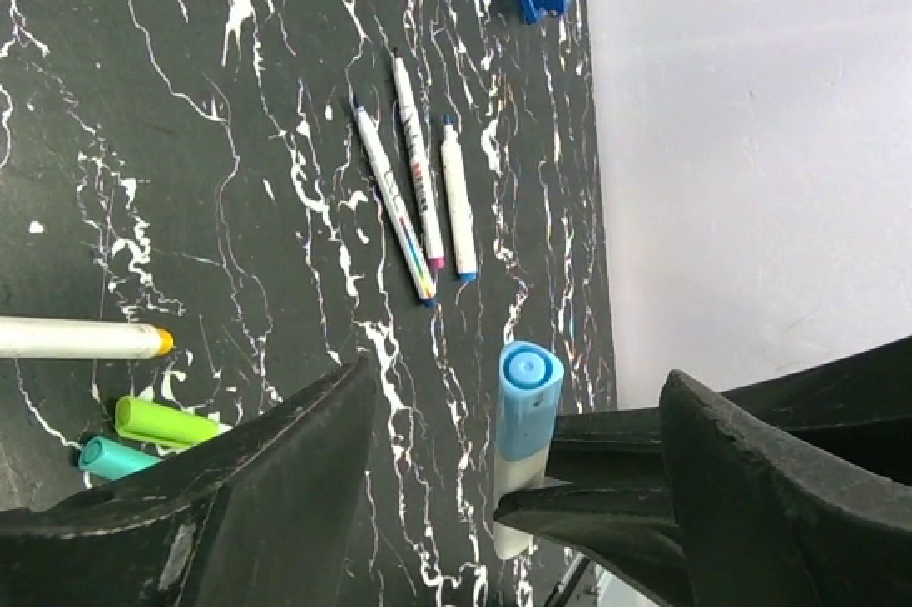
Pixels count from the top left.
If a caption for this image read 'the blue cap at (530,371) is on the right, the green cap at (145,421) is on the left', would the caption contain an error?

no

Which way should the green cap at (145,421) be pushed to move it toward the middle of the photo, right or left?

right

